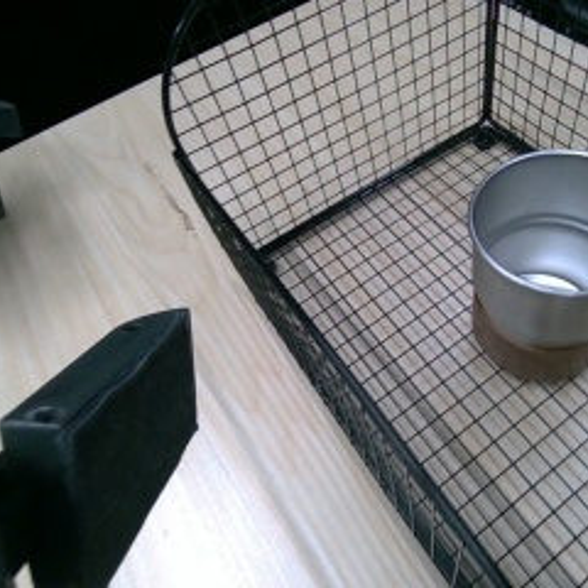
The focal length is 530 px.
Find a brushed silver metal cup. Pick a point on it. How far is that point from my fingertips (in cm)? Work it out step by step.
Where the fingertips would meet: at (403, 324), depth ≈ 11.2 cm
Brushed silver metal cup: at (569, 214), depth ≈ 26.1 cm
Forward = object depth - fingertip depth = 26.1 - 11.2 = 14.9 cm
Right of the fingertips ≈ 9.3 cm
Down from the fingertips ≈ -4.6 cm
Distance = √(forward² + right² + down²) = √(14.9² + 9.3² + (-4.6)²) = 18.2 cm
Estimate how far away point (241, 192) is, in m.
0.384
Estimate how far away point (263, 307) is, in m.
0.306
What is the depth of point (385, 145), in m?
0.391
